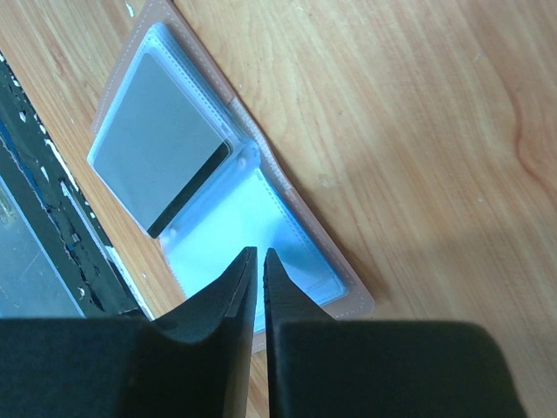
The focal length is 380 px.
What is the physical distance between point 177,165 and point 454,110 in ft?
0.376

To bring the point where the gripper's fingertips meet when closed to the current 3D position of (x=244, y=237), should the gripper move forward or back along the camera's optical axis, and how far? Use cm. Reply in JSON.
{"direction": "forward", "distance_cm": 1.8}

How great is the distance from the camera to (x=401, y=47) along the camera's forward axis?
110 millimetres

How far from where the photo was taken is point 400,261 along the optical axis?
13.8 centimetres

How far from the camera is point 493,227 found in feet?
0.377

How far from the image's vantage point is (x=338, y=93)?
12.7 cm

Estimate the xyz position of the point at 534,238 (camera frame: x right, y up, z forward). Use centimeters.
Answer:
(7.5, -0.9, 10.9)

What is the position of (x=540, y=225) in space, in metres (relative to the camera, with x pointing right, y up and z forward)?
(0.075, -0.005, 0.107)

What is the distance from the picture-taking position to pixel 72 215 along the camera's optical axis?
0.949ft

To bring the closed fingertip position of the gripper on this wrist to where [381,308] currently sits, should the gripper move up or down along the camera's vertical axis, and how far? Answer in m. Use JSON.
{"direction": "down", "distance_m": 0.021}

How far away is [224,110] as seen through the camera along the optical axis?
15.0 centimetres

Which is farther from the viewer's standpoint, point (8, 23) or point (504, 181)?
point (8, 23)

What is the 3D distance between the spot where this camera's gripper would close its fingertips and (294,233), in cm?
1.7

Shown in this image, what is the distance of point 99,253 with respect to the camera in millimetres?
289

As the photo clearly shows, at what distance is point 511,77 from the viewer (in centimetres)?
9.8

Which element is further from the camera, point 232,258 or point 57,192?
point 57,192

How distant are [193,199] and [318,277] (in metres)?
0.068

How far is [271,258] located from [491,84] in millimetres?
84

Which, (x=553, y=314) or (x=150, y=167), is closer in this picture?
(x=553, y=314)

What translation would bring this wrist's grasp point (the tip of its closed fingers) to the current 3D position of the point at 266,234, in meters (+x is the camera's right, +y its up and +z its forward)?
(0.003, 0.008, 0.010)

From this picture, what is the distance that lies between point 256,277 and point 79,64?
0.582 feet

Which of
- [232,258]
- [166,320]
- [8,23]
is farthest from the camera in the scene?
[8,23]

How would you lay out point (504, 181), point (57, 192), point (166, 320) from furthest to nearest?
point (57, 192) > point (504, 181) > point (166, 320)

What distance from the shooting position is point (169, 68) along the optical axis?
148 millimetres

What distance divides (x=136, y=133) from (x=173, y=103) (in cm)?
3.2

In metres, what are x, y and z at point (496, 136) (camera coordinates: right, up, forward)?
(0.061, 0.020, 0.105)

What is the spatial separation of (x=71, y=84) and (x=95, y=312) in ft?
0.647
